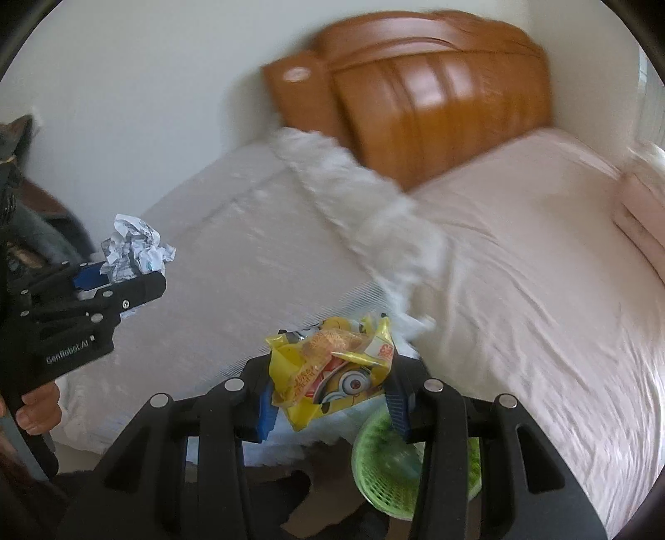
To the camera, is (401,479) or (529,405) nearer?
(529,405)

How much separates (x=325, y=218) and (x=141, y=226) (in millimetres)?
241

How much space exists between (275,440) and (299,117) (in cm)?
75.4

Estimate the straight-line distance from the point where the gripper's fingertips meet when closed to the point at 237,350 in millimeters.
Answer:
177

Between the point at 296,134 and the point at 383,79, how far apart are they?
29.4 centimetres

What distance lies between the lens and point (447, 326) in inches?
20.91

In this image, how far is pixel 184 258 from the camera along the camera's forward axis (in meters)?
0.385

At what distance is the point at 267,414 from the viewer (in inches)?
2.89

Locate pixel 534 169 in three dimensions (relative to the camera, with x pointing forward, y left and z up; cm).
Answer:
(71.5, -80.0, 41.2)

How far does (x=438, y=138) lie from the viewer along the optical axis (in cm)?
68.3

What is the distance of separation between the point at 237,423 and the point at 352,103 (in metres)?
0.675

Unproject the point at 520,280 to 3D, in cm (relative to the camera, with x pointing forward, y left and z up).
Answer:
(52.5, -48.2, -1.6)

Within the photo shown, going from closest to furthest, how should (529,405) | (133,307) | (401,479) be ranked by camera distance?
1. (133,307)
2. (529,405)
3. (401,479)

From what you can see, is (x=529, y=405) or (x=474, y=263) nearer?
(x=529, y=405)

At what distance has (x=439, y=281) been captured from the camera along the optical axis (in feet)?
1.933

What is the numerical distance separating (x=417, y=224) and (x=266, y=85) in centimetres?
57.4

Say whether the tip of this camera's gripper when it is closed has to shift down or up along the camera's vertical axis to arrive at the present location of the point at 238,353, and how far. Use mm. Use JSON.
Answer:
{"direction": "down", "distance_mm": 51}

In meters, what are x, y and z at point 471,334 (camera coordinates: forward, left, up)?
(0.498, -0.310, -0.135)

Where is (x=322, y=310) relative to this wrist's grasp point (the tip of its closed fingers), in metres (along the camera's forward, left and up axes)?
(0.137, 0.011, -0.002)

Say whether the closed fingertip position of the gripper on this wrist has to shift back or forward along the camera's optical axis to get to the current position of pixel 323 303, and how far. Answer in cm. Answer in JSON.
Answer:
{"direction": "forward", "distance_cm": 14.1}

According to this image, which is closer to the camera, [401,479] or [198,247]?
[198,247]

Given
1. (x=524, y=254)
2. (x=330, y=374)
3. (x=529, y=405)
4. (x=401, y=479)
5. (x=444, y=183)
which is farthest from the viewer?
(x=444, y=183)

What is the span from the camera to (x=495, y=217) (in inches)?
25.34

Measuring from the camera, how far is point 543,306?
470 mm

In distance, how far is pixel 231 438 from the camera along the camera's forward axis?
5.2 cm

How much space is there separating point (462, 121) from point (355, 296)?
78.8cm

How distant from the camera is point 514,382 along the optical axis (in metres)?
0.404
